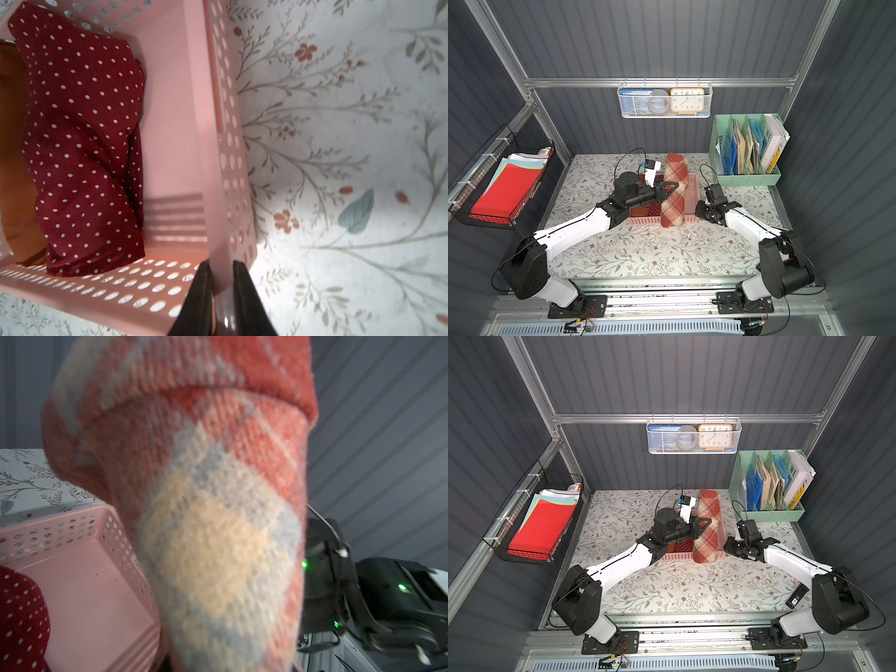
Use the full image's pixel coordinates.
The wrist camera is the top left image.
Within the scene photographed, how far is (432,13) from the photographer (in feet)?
0.388

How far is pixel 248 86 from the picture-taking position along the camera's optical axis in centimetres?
17.1

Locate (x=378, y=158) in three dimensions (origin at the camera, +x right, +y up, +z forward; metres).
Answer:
(0.109, 0.006, 0.131)

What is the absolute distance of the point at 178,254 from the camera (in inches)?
7.63

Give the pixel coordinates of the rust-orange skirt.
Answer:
[10,175]

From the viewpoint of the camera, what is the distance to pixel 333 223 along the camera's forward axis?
0.470 ft

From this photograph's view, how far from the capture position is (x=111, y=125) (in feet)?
0.686

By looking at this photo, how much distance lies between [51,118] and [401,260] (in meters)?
0.306

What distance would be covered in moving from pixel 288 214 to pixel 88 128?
0.695 feet

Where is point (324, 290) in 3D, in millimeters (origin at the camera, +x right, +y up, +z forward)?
(78, -88, 145)

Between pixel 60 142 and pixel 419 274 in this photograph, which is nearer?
pixel 419 274

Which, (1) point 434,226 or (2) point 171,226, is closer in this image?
(1) point 434,226

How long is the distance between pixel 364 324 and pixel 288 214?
86 mm

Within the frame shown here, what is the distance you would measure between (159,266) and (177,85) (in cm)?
16.8

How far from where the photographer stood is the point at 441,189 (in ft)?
0.385

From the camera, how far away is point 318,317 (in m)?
0.148

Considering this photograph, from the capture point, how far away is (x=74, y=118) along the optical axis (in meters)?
0.191

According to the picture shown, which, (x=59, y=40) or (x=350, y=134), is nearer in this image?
(x=350, y=134)
